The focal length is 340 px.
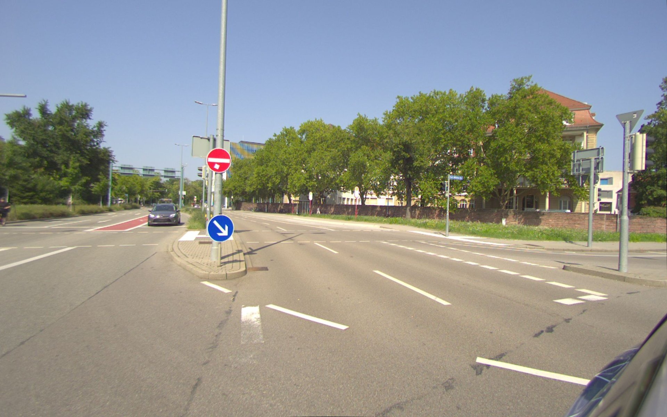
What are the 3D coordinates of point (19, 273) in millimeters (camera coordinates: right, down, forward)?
(-6538, 1400, 7285)

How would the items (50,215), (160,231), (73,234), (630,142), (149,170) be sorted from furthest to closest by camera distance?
(149,170)
(50,215)
(160,231)
(73,234)
(630,142)

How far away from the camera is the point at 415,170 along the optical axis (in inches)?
1338

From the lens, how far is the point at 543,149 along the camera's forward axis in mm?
40468

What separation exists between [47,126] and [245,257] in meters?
75.6

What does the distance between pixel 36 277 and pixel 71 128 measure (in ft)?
229

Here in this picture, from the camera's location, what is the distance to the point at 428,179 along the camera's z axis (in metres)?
54.2

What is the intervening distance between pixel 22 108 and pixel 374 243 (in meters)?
71.8

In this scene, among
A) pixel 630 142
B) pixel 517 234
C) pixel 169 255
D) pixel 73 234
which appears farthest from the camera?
pixel 517 234

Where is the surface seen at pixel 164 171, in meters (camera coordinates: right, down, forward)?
(-28.65, -5.58, 60.23)

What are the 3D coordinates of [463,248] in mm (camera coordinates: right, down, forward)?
(4991, 1574, 12773)

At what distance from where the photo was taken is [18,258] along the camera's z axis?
9.19m

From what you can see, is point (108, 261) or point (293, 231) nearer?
point (108, 261)

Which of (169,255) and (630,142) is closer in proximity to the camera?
(630,142)

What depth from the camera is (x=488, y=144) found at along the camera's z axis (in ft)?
160

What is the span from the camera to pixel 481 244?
15406mm

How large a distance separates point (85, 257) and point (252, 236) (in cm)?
709

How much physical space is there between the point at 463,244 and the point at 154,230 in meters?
15.5

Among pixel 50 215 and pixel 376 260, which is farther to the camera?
pixel 50 215

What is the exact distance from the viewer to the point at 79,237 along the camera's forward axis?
14665 mm

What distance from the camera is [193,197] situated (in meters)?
7.78

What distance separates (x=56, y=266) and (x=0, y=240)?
7.56 metres

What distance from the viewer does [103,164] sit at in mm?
65356
